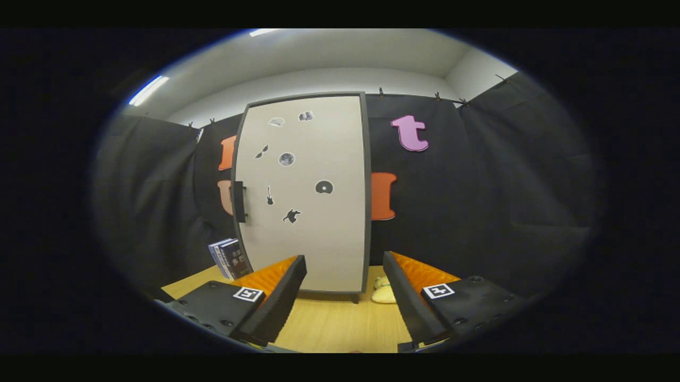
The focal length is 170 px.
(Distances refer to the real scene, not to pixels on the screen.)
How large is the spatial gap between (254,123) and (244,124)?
34mm

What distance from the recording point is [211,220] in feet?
3.308

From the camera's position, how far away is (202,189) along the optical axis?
1001 millimetres

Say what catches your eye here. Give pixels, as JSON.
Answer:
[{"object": "light wooden table", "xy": [340, 323]}]

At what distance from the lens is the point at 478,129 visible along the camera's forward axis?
69.0cm

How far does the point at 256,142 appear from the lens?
0.378 m

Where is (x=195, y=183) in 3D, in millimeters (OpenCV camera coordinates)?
(-1176, -128, 999)

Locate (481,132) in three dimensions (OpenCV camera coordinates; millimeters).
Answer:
(759, -419, 677)

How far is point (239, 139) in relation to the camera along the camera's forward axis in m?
0.377

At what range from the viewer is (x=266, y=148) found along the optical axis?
0.379 m

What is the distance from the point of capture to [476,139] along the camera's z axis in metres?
0.717

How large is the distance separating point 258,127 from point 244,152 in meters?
0.082

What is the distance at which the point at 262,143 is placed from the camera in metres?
0.378

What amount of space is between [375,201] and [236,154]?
655mm
